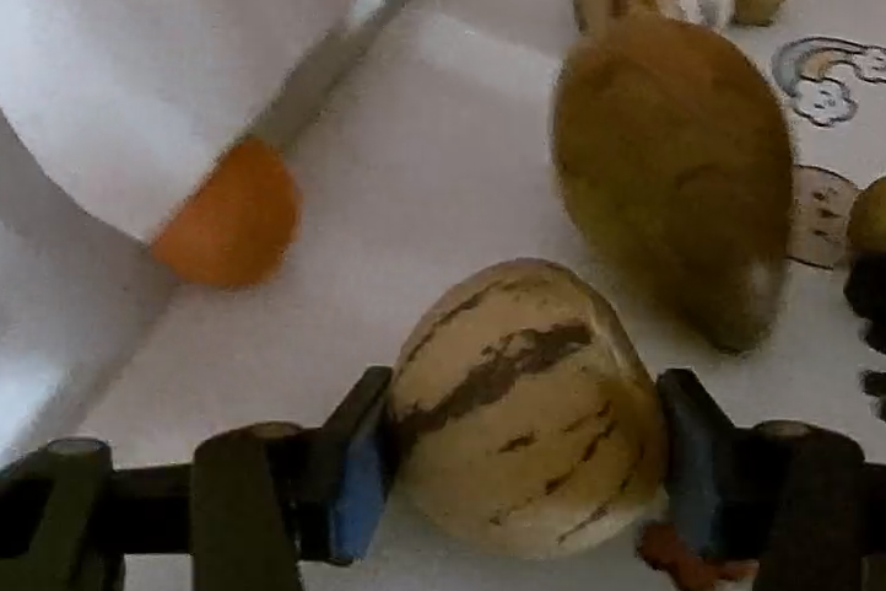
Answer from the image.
To move the small orange @ 228,237 onto the spot of the striped fruit @ 522,397 by the shortest path, which way does it go in the image, left or right? Answer: right
Which direction, right or left, would a camera pan that heads away from the small orange @ 228,237? Answer: right
Treating the image as a 2D array with row 0 at the bottom, is the striped fruit @ 522,397 in a lower-numbered row than the small orange @ 228,237? Answer: yes
